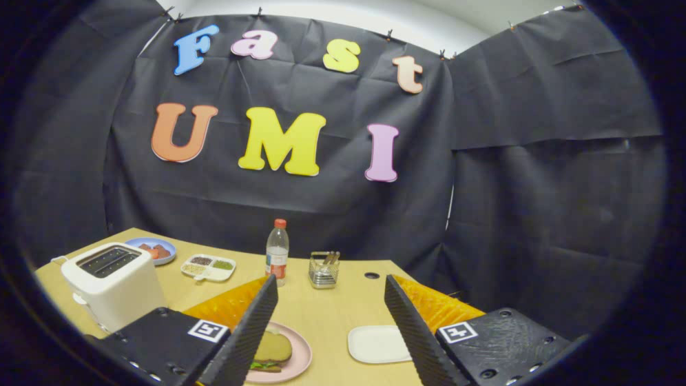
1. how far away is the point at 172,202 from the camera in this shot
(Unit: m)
I'd say 0.74 m.
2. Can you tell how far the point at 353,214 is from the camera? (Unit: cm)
Looks like 100 cm.
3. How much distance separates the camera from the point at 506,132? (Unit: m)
0.74 m from the camera.
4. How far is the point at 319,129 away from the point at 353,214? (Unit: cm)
Around 46 cm.
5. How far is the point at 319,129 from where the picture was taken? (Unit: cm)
Maybe 94 cm.
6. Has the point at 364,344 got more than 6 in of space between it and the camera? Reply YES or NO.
YES
